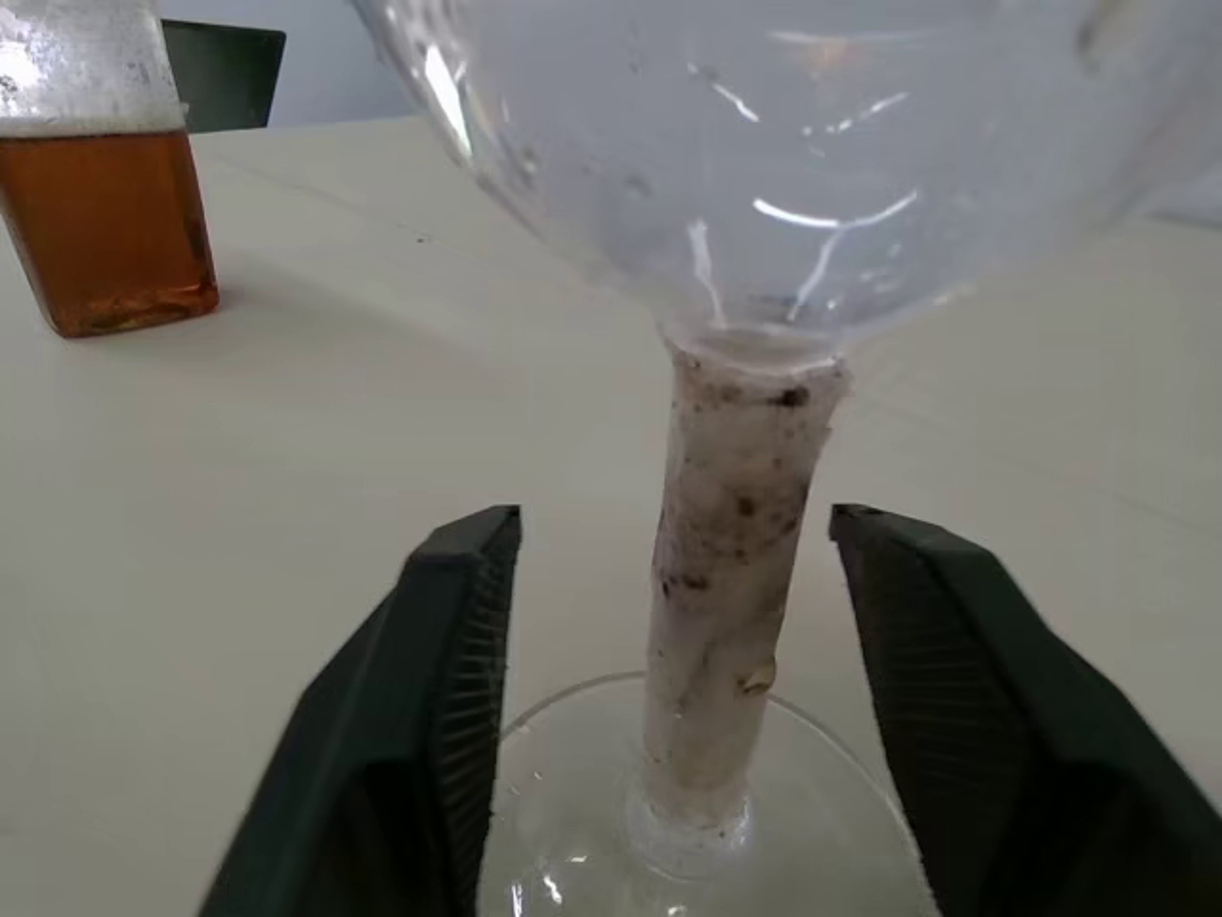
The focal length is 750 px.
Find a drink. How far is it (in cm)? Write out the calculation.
Pixel: (104, 211)
Endpoints: (89, 136), (123, 330)
Size in the image = √((123 - 89)² + (330 - 136)²) = 197 px
Real size ≈ 6.1 cm
Depth = focal length × real size / size in the image = 750 × 6.1 / 197 = 23.2 cm
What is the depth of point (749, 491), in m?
0.074
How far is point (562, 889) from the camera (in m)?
0.101
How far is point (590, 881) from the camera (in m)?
0.102
